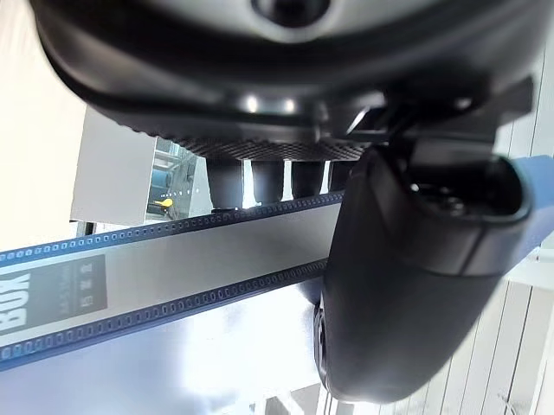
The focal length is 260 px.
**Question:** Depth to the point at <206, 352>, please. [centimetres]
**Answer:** about 8.8 cm

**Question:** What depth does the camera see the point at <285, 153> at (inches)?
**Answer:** about 3.2 in

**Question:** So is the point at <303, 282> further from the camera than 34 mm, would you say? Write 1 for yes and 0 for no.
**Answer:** 1

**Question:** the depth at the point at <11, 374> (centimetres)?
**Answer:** about 6.1 cm

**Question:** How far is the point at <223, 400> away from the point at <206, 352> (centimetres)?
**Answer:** about 4.7 cm

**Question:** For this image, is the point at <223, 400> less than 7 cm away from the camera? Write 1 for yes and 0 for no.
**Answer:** 0

